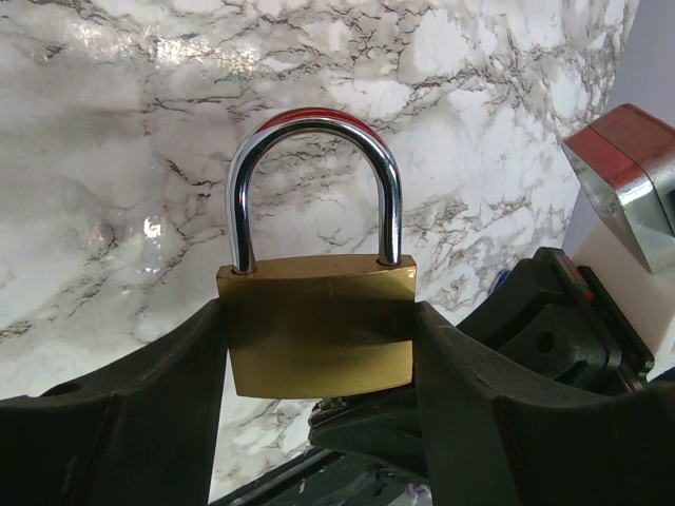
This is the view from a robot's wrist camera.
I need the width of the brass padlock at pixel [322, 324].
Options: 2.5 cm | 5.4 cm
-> 5.4 cm
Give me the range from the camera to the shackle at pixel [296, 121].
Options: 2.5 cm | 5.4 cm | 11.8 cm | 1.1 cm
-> 11.8 cm
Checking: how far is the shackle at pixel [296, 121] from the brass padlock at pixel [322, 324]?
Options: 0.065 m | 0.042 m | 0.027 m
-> 0.065 m
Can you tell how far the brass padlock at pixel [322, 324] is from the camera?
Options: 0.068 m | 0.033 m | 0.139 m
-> 0.139 m
